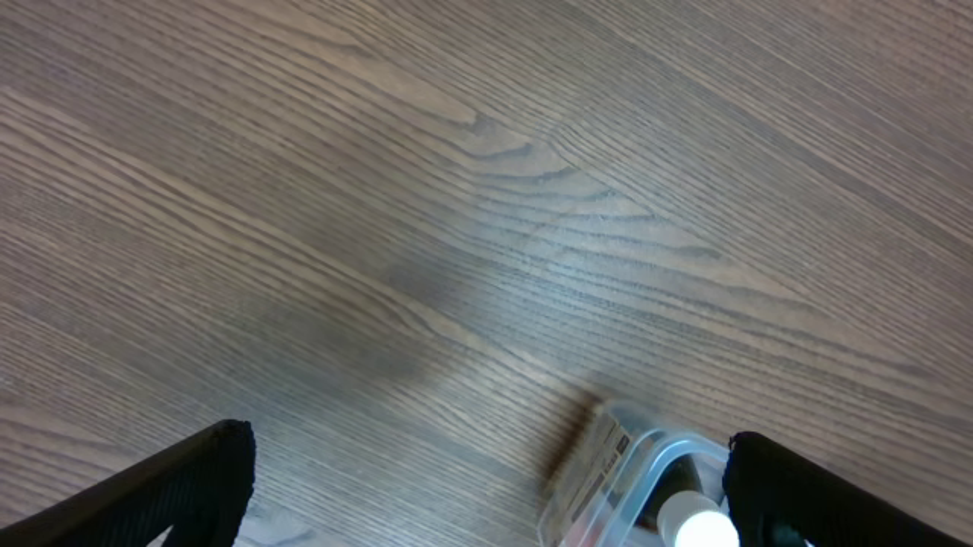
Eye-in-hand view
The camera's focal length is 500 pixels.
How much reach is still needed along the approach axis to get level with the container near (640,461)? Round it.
11 centimetres more.

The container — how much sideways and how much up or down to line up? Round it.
I'd say 8 centimetres right and 12 centimetres down.

